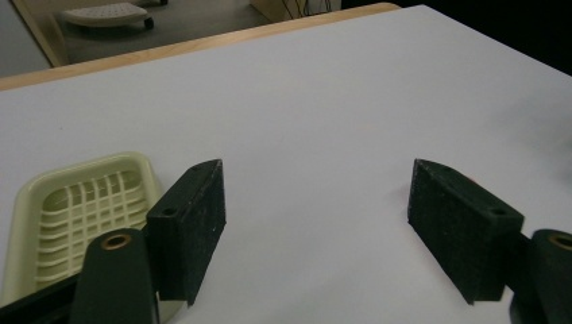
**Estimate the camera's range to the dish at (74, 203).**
I'd estimate 213mm.

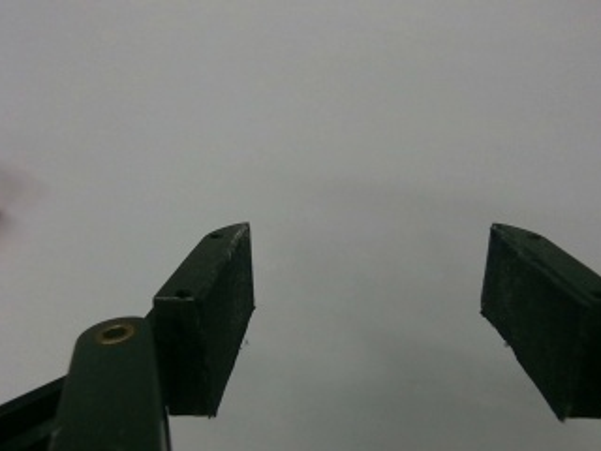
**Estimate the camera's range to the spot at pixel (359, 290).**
I'd estimate 145mm.

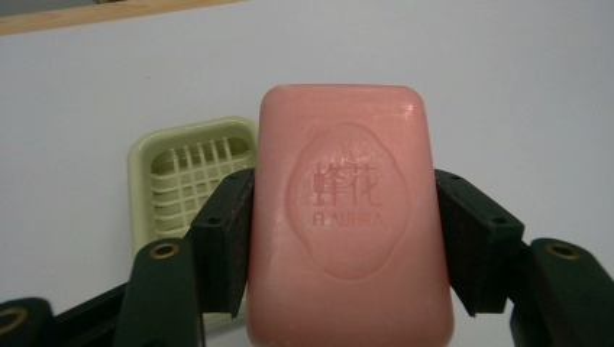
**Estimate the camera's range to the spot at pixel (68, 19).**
I'd estimate 308mm.

